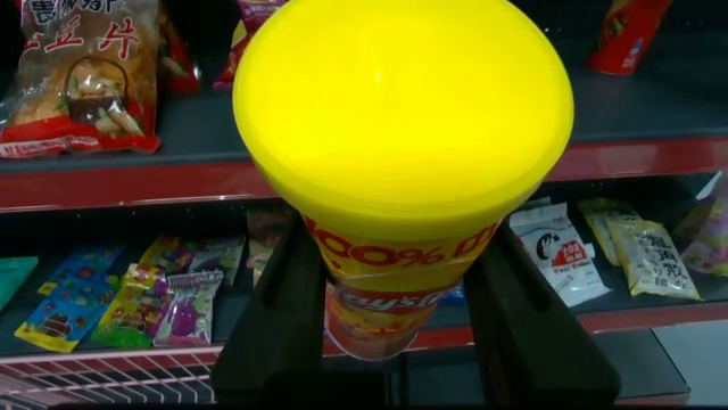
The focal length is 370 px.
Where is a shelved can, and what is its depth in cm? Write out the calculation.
Location: (633, 35)
Edge pixels: (603, 20), (650, 44)
Span in the image = √((650 - 603)² + (44 - 20)²) = 53 px
True span ≈ 6.9 cm
Distance from the camera = focal length × true span / span in the image = 370 × 6.9 / 53 = 48.2 cm
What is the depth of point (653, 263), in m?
0.768
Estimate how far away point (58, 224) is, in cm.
87.2
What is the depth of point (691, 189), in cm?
91.3
